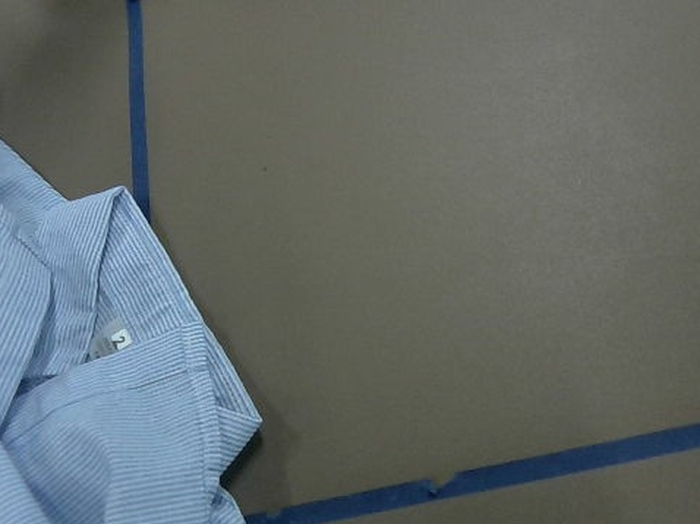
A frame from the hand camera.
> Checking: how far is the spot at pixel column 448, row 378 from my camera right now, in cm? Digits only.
31.0
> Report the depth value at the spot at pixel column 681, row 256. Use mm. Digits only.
311
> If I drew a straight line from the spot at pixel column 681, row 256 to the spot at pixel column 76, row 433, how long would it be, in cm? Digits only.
28.8
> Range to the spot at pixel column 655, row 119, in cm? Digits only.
34.3
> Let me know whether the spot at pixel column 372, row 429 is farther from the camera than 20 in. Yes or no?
No.
